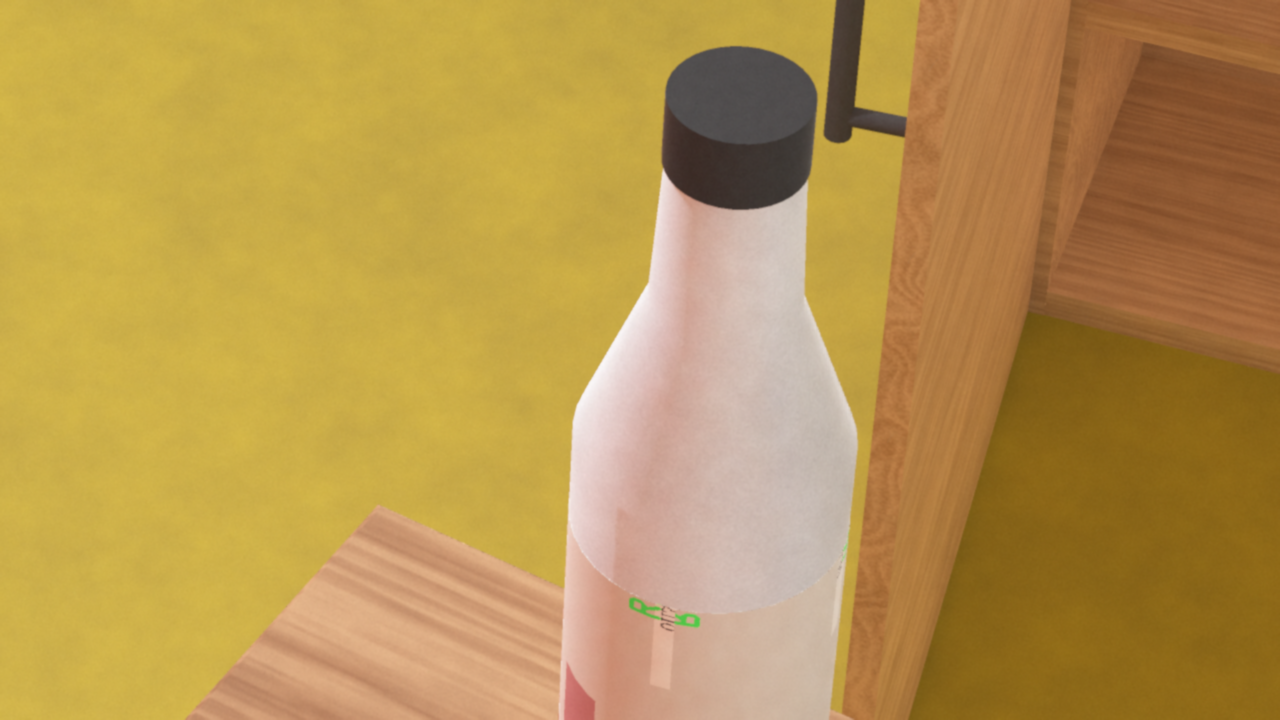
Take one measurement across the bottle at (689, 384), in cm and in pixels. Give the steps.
Physical size ≈ 5.2 cm
Endpoints: (592, 379), (843, 393)
Size in pixels = √((843 − 592)² + (393 − 379)²) = 251 px
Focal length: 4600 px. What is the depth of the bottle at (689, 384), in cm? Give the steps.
Depth = focal length × physical size / size in pixels = 4600 × 5.2 / 251 = 95.3 cm
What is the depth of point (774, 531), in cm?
94.7
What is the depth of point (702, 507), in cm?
94.2
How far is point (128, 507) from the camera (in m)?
2.177
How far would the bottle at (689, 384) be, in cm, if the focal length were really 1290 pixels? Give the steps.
Depth = focal length × physical size / size in pixels = 1290 × 5.2 / 251 = 26.7 cm
